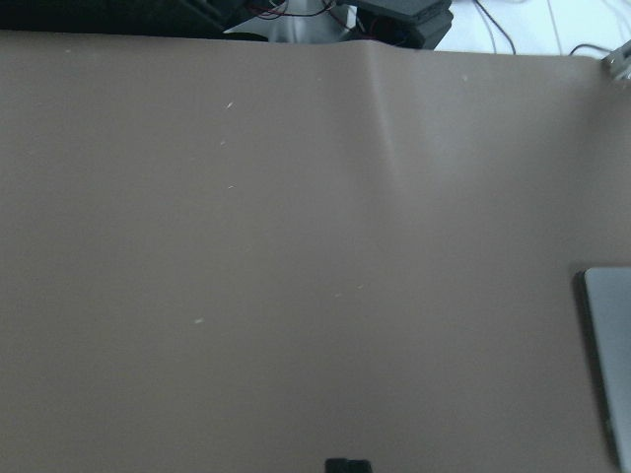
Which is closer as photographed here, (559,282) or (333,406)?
(333,406)

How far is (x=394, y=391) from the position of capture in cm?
43.3

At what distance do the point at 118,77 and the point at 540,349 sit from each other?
0.502 meters

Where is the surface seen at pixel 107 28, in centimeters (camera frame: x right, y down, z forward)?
(-20.4, -20.7, 44.8)

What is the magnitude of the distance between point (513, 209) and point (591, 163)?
0.422ft

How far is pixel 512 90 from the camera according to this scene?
0.541 metres

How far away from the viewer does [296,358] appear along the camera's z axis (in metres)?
0.420

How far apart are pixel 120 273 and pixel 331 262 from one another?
0.192m

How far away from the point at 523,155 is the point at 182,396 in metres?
0.440

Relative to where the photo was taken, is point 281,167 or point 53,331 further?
point 281,167

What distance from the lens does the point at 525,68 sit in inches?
21.76

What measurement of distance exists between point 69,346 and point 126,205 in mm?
130

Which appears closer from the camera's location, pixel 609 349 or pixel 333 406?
pixel 333 406

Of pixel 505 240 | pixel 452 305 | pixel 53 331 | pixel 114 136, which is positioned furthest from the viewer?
pixel 505 240

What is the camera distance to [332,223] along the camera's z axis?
456mm

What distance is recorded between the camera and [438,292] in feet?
1.523

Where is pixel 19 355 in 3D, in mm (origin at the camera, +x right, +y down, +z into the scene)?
(-243, 95, 373)

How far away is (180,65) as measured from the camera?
1.503 feet

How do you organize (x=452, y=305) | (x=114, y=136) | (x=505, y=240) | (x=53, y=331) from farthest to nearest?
(x=505, y=240) > (x=452, y=305) > (x=114, y=136) > (x=53, y=331)

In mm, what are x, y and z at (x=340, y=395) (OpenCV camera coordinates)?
(23, 144, 421)

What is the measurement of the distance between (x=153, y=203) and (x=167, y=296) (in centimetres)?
8.7

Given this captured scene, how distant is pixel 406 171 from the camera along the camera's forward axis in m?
0.487

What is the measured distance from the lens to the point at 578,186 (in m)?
0.530
